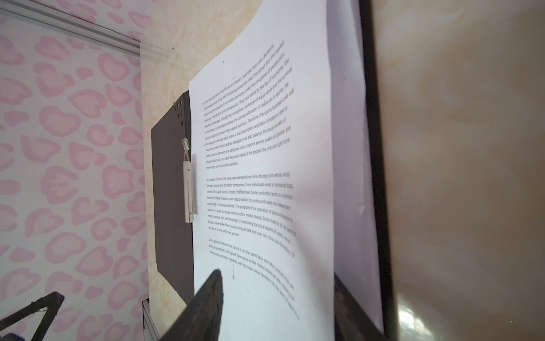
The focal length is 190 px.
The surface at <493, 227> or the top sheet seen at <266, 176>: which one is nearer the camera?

It looks like the surface at <493, 227> is nearer.

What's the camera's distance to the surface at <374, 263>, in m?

It's 0.095 m away.

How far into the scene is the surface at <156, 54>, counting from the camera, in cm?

Depth: 40.7 cm.

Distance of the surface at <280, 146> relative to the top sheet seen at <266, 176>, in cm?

It comes to 2.8 cm.

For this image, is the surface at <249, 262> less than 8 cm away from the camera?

No.

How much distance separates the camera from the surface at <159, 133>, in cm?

I'd say 39.8 cm.

